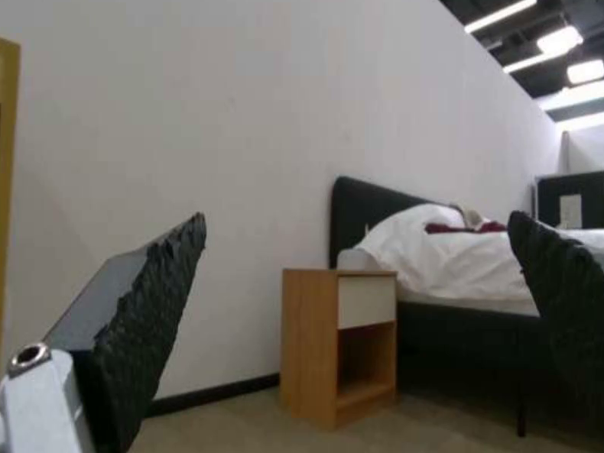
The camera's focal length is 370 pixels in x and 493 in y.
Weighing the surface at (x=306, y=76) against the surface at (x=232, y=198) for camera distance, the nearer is the surface at (x=232, y=198).
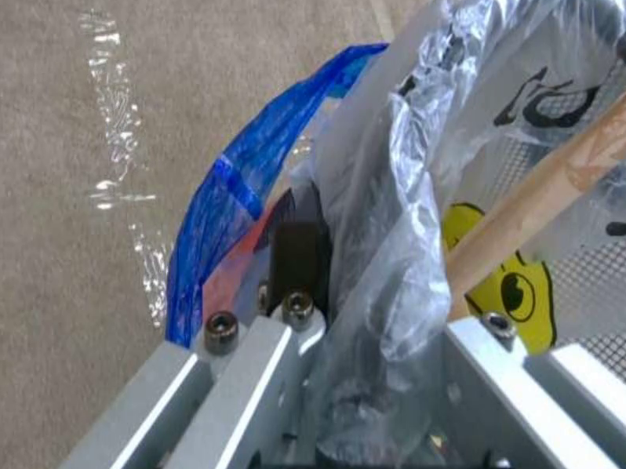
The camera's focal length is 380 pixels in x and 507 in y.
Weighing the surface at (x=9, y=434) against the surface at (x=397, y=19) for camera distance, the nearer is the surface at (x=9, y=434).
